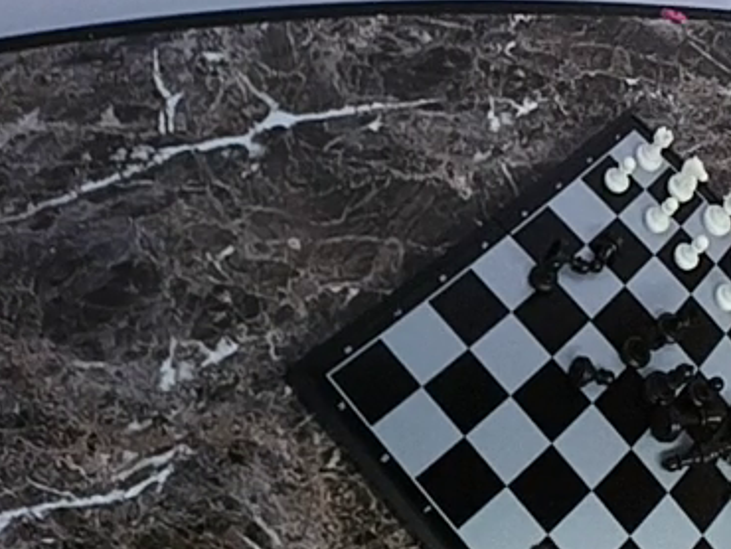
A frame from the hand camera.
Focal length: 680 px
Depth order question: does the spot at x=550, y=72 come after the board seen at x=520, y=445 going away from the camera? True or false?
true
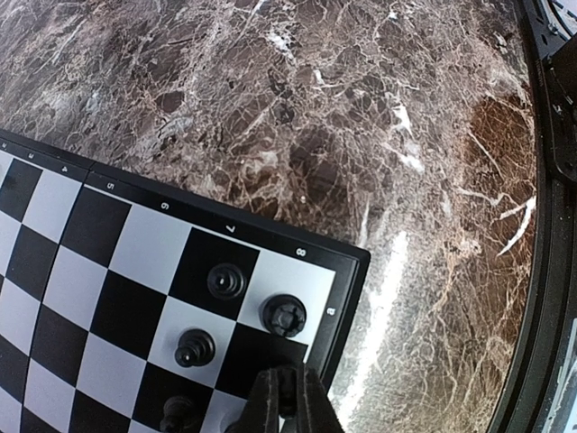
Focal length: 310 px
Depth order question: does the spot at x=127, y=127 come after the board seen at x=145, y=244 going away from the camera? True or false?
true
